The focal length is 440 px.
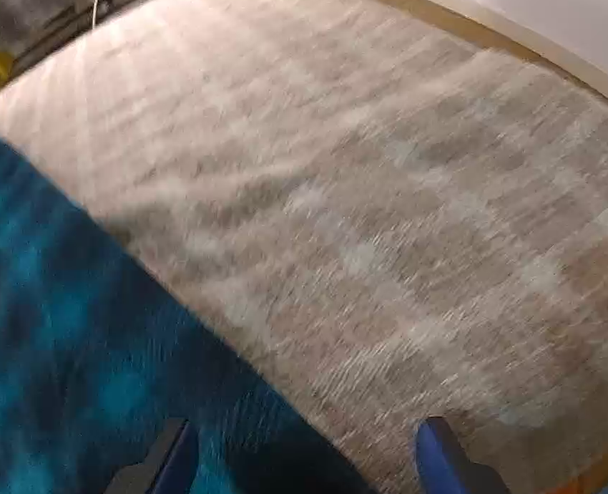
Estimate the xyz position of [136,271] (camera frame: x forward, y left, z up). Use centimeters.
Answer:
(16.3, 6.6, -0.8)

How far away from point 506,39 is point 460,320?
30.82 inches

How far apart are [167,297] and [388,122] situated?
0.12 metres

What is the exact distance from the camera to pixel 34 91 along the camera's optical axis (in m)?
0.39

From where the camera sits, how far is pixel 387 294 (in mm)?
138

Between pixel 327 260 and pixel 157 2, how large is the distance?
461mm

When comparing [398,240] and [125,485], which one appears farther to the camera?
[398,240]

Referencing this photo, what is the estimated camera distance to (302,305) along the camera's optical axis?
0.14 metres

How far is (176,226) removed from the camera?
0.18 metres

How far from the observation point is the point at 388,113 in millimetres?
194

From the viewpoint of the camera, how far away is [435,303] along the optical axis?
13.1 centimetres

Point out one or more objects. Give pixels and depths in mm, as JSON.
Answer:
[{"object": "beige woven cover", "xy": [424, 193], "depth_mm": 162}]

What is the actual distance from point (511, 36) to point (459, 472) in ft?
2.73

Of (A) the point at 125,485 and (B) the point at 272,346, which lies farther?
(B) the point at 272,346

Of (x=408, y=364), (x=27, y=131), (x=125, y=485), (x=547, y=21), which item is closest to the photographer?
(x=125, y=485)

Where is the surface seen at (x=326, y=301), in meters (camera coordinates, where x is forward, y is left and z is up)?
(0.142, -0.007, -0.018)

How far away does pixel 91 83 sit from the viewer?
0.33 metres

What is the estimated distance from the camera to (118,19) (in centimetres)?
45.4
